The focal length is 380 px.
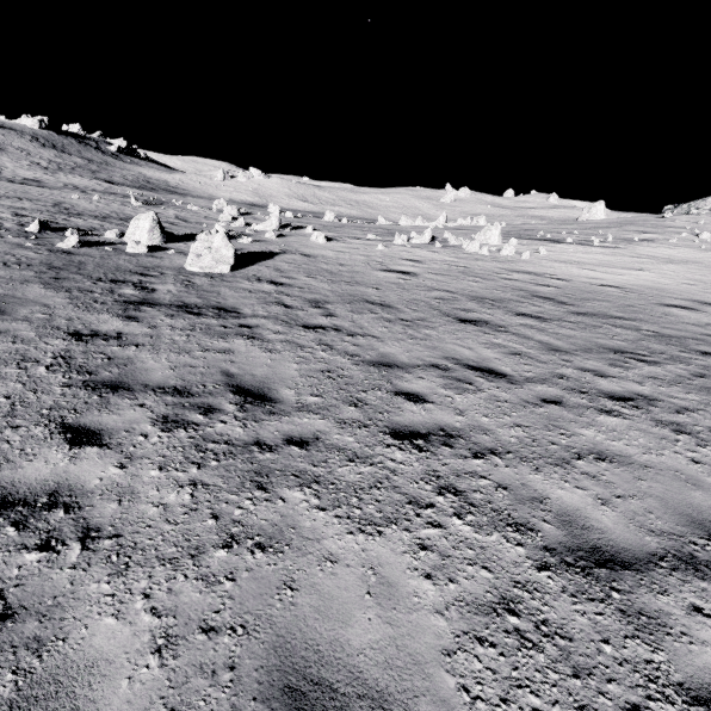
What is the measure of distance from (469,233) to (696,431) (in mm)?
25774

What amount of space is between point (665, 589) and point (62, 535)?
4.84 metres

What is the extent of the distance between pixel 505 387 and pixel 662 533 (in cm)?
301

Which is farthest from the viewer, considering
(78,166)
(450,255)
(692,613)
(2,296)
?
(78,166)

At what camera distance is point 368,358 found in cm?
698

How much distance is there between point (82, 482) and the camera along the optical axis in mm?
3555

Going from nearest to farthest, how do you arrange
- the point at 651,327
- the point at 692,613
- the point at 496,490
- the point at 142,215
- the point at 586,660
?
the point at 586,660, the point at 692,613, the point at 496,490, the point at 651,327, the point at 142,215

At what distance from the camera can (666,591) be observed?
123 inches

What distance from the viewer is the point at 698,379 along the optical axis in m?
7.46

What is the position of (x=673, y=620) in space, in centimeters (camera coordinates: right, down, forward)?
(240, 200, 289)

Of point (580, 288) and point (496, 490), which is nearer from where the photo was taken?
point (496, 490)

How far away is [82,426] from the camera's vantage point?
431cm

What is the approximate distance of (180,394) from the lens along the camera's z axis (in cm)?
518

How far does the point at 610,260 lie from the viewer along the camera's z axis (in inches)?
800

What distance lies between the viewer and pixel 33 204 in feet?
78.4

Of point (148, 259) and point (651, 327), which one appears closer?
point (651, 327)

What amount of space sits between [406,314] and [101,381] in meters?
6.78

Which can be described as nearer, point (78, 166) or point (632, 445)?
point (632, 445)

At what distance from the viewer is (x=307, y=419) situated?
493cm

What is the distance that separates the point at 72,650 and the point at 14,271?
11.1 meters

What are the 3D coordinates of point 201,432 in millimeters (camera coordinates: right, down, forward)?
(-1782, 884, 4447)

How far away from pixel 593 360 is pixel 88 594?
8.76 m

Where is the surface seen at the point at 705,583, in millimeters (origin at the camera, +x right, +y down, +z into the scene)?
(2945, 1917, 3218)
